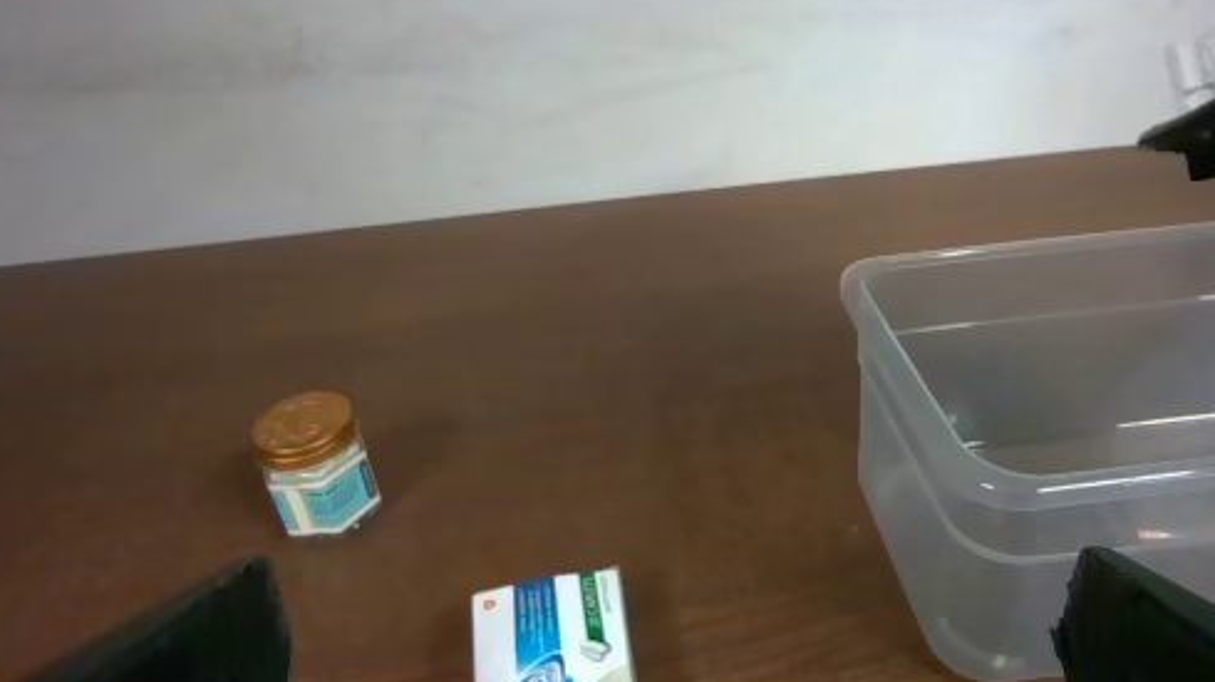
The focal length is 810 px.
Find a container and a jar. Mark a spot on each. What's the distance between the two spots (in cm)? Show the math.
Container: at (1122, 405), depth ≈ 34.6 cm
Jar: at (313, 457), depth ≈ 31.7 cm
Offset in the image plane ≈ 33.6 cm
Depth offset = 34.6 − 31.7 = 2.9 cm
Distance = √(offset in the image plane² + depth offset²) = √(33.6² + 2.9²) = 33.7 cm
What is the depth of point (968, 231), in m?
0.55
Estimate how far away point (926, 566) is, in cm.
26.4
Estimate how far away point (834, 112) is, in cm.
63.0
